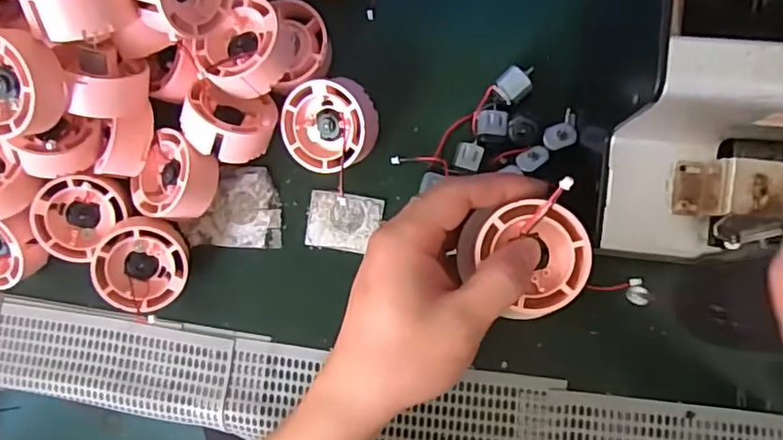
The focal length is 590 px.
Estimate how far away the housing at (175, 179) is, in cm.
36.7
